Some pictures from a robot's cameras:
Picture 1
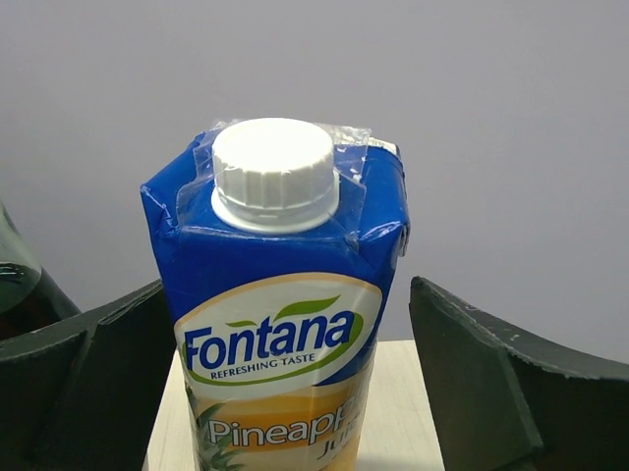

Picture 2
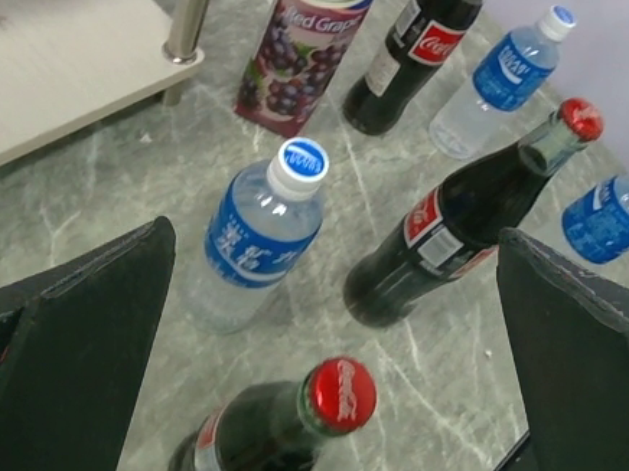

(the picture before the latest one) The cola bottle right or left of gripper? Left.
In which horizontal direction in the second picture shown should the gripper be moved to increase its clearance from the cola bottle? Left.
